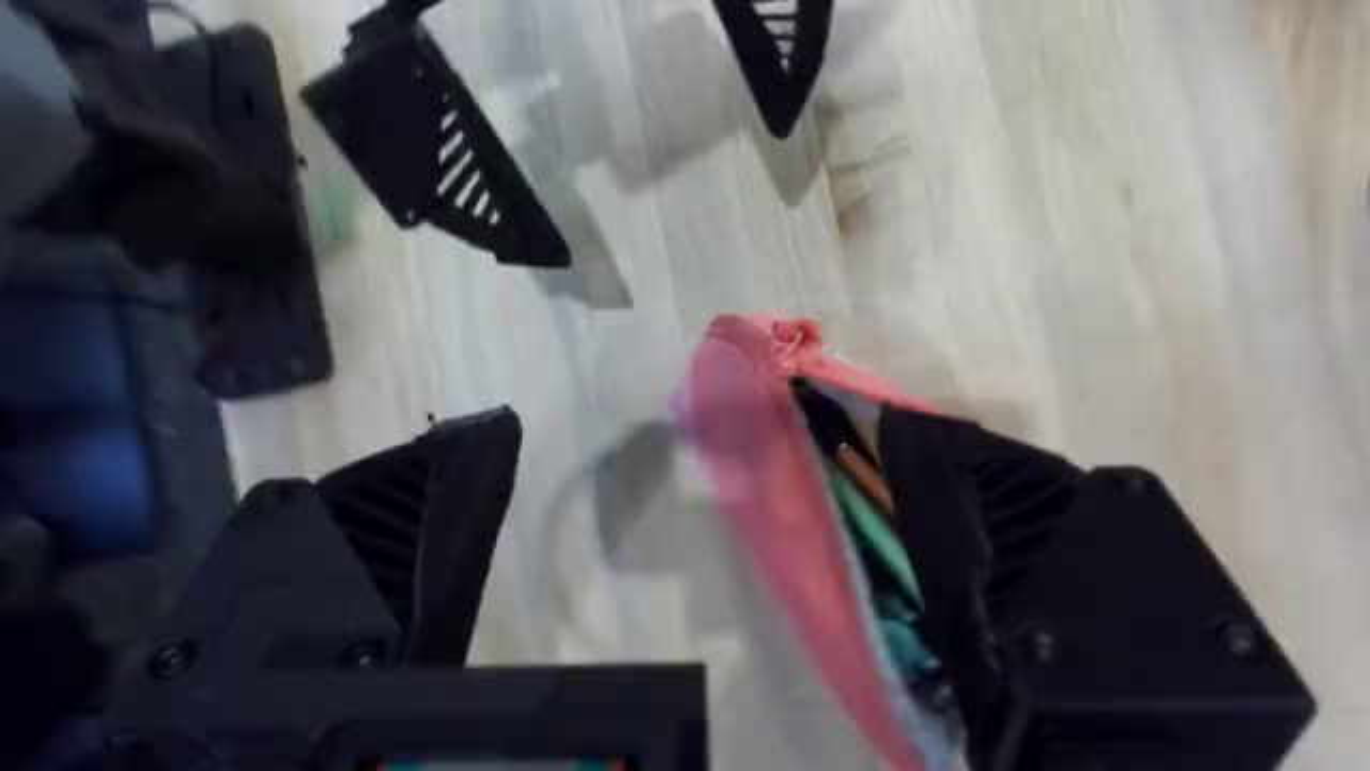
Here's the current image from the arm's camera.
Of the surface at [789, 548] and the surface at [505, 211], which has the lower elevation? surface at [789, 548]
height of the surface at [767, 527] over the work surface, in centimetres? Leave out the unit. 7.5
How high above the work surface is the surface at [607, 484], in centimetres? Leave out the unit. 0.0
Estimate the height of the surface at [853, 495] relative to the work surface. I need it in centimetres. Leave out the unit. 3.7
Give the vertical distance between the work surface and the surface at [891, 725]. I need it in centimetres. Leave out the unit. 8.1
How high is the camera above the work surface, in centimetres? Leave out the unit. 41.6
